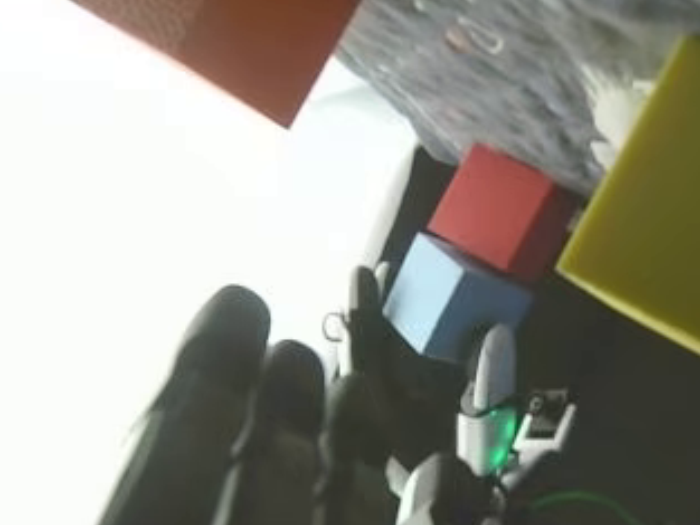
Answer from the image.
the point at (473, 244) z-depth = 435 millimeters.
the point at (486, 251) z-depth = 431 millimeters.
the point at (495, 166) z-depth = 418 millimeters.
the point at (345, 14) z-depth = 254 millimeters.
the point at (513, 213) z-depth = 418 millimeters.
